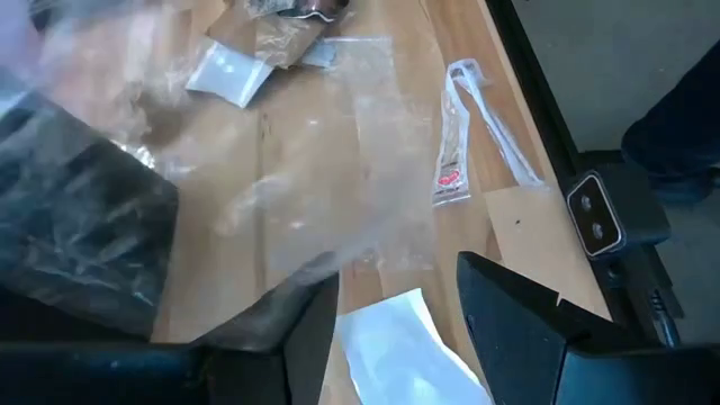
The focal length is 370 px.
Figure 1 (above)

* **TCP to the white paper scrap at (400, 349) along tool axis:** 102 mm.
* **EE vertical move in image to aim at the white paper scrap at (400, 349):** Down.
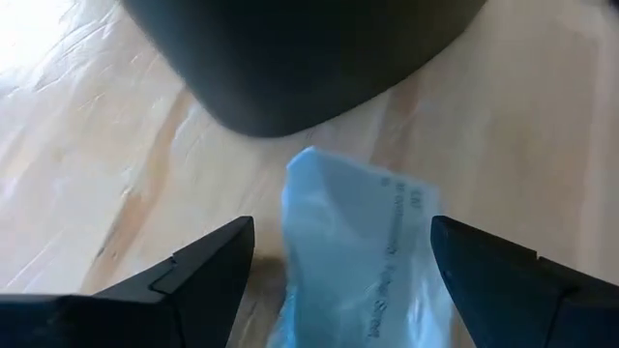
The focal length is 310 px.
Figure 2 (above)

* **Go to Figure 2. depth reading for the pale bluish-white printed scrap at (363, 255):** 112 mm.
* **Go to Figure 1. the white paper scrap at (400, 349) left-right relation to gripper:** Right.
